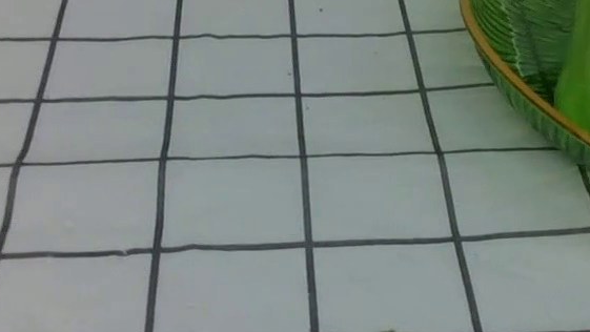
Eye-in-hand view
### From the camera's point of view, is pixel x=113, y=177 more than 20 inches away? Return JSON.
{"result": false}

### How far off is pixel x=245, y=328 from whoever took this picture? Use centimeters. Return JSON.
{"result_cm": 28.1}

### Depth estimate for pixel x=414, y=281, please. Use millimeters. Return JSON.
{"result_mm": 294}

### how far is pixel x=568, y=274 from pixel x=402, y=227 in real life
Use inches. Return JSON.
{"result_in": 2.2}

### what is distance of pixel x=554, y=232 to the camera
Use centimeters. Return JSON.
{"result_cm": 30.9}

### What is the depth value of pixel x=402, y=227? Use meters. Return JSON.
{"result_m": 0.312}

